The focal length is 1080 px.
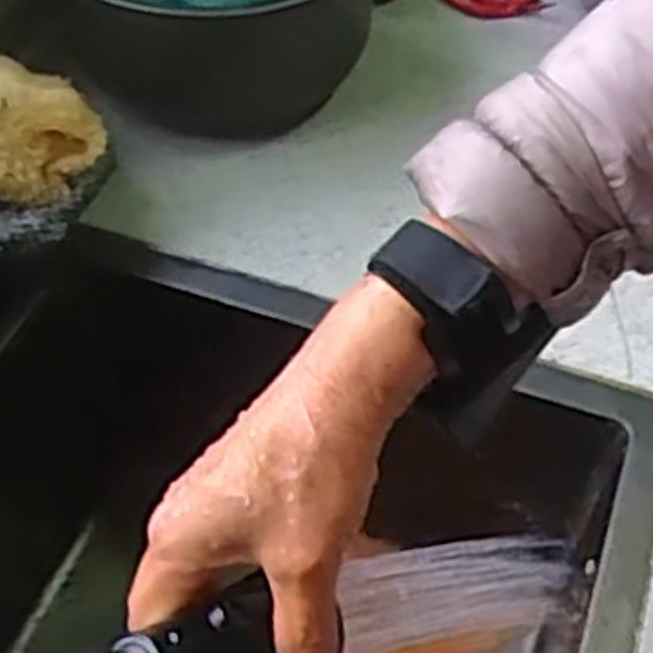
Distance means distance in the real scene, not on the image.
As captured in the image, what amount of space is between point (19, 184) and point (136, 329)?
0.12 m

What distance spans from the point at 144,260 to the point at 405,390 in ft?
1.05

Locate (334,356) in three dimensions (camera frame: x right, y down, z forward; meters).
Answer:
(0.003, 0.010, 0.383)

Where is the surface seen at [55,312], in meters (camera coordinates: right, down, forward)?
(-0.166, -0.009, 0.662)

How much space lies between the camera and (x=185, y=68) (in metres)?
0.82

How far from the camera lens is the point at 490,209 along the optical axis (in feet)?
1.21

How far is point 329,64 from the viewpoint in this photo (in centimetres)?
85.9

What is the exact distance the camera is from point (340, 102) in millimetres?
758

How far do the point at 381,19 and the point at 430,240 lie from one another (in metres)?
0.49

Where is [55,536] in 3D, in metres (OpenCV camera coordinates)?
(-0.203, 0.157, 0.820)

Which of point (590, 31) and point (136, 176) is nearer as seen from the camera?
point (590, 31)

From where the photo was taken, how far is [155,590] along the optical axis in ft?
1.31

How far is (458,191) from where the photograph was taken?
0.38 meters

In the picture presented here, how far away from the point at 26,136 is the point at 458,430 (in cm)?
30.9

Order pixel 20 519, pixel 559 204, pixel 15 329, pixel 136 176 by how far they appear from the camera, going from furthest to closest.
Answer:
pixel 20 519, pixel 136 176, pixel 15 329, pixel 559 204

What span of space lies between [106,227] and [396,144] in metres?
0.21

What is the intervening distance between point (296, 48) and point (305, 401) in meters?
0.51

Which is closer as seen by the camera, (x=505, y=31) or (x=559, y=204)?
(x=559, y=204)

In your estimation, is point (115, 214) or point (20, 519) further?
point (20, 519)

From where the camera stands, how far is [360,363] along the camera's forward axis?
1.246 ft

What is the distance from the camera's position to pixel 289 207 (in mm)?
700

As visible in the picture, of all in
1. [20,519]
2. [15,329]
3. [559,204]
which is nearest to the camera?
[559,204]

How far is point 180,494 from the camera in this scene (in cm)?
39.8
